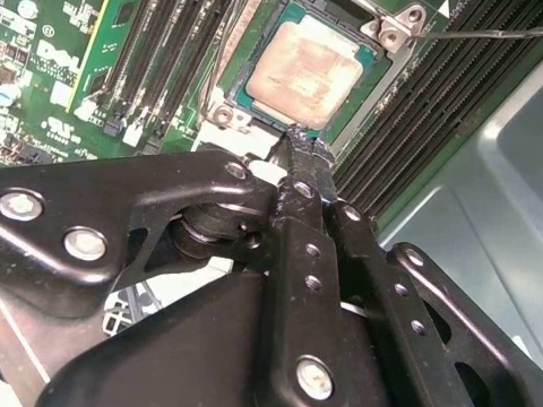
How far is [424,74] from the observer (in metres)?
0.206

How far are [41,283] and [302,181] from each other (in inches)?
3.20

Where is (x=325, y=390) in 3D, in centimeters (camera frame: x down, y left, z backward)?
(2.6, -0.7, -6.2)

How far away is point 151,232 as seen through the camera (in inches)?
3.73

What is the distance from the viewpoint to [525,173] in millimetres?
191

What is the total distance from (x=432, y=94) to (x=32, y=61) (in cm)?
19.0

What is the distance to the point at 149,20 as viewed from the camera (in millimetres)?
192

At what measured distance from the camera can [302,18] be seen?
188mm

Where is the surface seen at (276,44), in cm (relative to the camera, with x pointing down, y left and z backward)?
(-6.9, -0.2, -19.3)

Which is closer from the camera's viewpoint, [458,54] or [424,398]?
[424,398]

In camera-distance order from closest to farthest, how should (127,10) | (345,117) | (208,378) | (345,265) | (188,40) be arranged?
(208,378), (345,265), (127,10), (188,40), (345,117)

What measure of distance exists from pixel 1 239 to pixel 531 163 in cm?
19.8

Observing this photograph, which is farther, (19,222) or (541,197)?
(541,197)

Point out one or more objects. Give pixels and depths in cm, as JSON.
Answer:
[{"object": "cpu", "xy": [303, 69], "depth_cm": 19.9}]

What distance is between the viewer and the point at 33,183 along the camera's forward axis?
2.91 inches

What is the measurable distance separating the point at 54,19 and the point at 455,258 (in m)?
0.209

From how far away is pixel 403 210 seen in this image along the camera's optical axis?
25.1cm

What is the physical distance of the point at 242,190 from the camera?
0.111m
